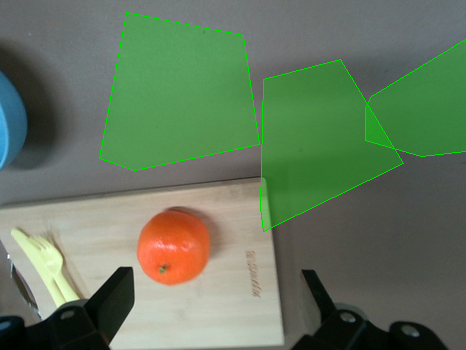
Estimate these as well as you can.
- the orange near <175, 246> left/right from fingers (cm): left 4.7
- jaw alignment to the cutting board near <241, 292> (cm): right 1.8; down 9.5
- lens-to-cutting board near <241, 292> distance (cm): 34.9
